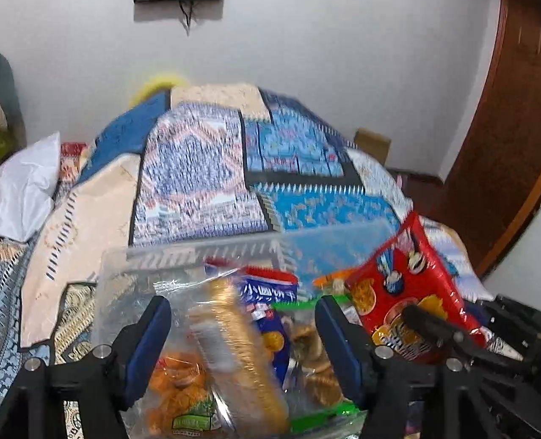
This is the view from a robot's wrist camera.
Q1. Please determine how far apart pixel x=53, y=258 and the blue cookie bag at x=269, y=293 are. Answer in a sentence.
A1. The real-world distance between pixel x=53, y=258 and the blue cookie bag at x=269, y=293 is approximately 266mm.

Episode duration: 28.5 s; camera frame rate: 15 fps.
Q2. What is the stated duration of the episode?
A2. 28.5 seconds

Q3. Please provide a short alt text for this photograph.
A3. A black robotic gripper holds a red packet beside a clear bin of snack packs, with patterned fabric behind it.

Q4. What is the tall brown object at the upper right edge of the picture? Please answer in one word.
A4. Door

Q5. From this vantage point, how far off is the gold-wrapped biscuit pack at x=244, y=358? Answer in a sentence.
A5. The distance between the camera and the gold-wrapped biscuit pack at x=244, y=358 comes out to 137mm.

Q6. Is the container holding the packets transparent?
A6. Yes, the container holding the packets is transparent.

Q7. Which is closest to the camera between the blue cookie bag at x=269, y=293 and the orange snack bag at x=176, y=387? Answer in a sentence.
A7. Of the orange snack bag at x=176, y=387 and the blue cookie bag at x=269, y=293, the one nearer the lens is the orange snack bag.

